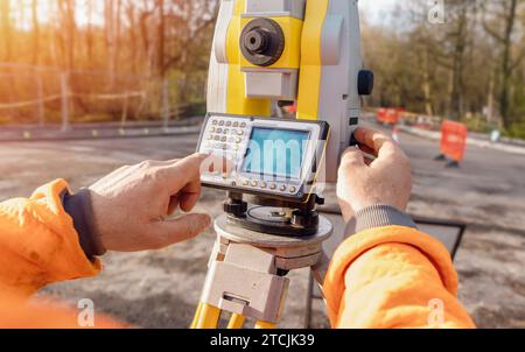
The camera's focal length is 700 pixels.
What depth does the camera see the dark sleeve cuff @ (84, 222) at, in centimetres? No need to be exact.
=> About 85 centimetres
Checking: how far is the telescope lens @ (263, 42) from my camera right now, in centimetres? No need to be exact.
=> About 101 centimetres
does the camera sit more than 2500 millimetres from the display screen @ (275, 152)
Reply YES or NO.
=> NO
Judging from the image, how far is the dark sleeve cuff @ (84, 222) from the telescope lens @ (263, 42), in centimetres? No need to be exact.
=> About 37 centimetres
